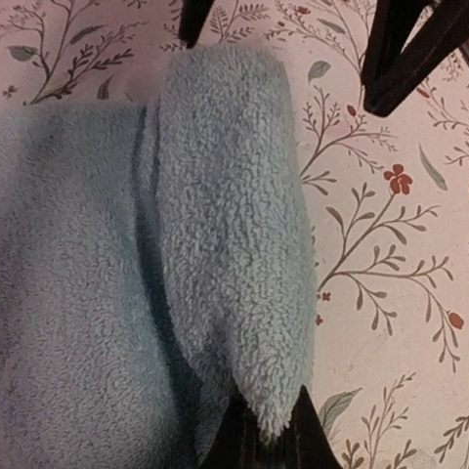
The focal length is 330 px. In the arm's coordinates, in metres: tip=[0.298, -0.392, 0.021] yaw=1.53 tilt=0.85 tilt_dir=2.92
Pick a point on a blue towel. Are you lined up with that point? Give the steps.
Blue towel: at (137, 259)
Spot straight below the gripper: (270, 398)
Gap right in the picture ≈ -0.045 m
Gap up in the picture ≈ 0.043 m
Picture right, in the arm's axes = (cos(yaw), sin(yaw)) = (cos(1.53), sin(1.53)) = (0.041, 0.999)
Picture up, in the arm's axes = (-sin(yaw), cos(yaw)) = (-0.999, 0.041)
Move = gap right × picture right + gap up × picture up = -0.045 × (0.041, 0.999) + 0.043 × (-0.999, 0.041) = (-0.045, -0.043) m
New position = tip + move = (0.298, -0.392) + (-0.045, -0.043) = (0.253, -0.435) m
Distance to move = √((-0.045)² + (-0.043)²) = 0.062 m
Lined up (within 0.02 m)? 0.062 ≥ 0.02, so no
